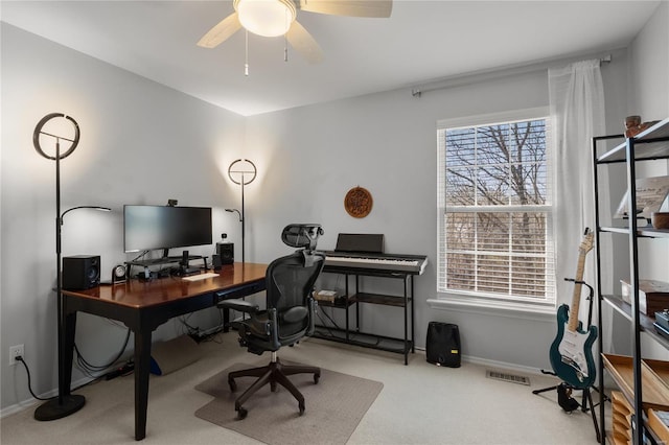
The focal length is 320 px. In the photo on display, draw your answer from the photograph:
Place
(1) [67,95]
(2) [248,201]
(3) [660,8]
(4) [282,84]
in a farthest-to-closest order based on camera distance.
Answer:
1. (2) [248,201]
2. (4) [282,84]
3. (1) [67,95]
4. (3) [660,8]

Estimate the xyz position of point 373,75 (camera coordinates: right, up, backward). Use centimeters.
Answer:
(36, 134, -289)

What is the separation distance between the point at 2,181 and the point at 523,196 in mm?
3897

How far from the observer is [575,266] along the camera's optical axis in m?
2.44

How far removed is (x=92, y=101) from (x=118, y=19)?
0.82 metres

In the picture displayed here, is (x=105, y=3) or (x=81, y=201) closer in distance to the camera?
(x=105, y=3)

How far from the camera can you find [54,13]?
6.62 ft

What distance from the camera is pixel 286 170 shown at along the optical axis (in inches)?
151

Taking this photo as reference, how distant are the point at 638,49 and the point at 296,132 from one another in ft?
9.91

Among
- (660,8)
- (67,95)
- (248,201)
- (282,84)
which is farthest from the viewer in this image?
(248,201)

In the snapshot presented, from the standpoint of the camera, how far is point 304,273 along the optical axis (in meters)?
2.22

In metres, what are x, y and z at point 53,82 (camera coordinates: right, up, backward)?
(-2.07, 1.04, -2.33)

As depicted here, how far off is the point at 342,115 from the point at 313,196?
3.16ft

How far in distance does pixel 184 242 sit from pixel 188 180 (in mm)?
745

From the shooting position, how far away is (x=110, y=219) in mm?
2695

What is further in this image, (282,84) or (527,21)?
(282,84)

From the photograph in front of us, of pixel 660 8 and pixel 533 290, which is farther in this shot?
pixel 533 290

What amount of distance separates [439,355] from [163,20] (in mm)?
3308

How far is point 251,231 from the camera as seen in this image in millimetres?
4059

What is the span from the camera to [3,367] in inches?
82.4

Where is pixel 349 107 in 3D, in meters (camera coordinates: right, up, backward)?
(0.17, 1.26, -3.45)

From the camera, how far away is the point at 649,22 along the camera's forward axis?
6.77 feet

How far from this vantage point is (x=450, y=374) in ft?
8.65
